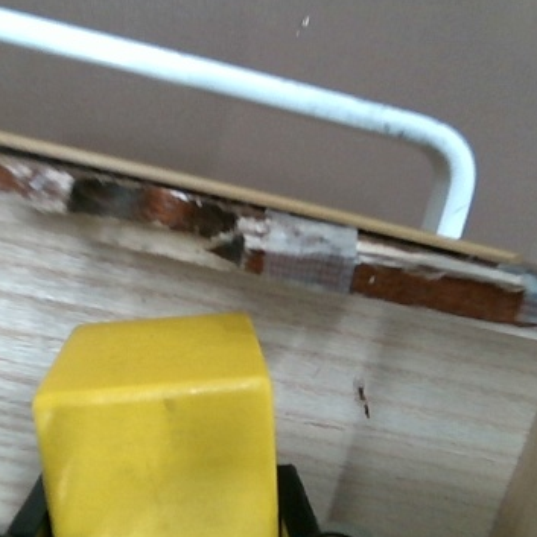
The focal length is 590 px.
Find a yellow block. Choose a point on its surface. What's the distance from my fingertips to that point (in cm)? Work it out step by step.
Where the fingertips would meet: pixel (171, 490), depth ≈ 16.4 cm
Yellow block: pixel (158, 451), depth ≈ 12.1 cm
Ahead = object depth − fingertip depth = 12.1 − 16.4 = -4.3 cm
Right of the fingertips ≈ 0.0 cm
Down from the fingertips ≈ -2.4 cm
Distance = √(ahead² + right² + down²) = √((-4.3)² + 0.0² + (-2.4)²) = 4.9 cm
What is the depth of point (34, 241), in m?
0.191
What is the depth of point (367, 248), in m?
0.133
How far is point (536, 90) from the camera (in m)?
0.303
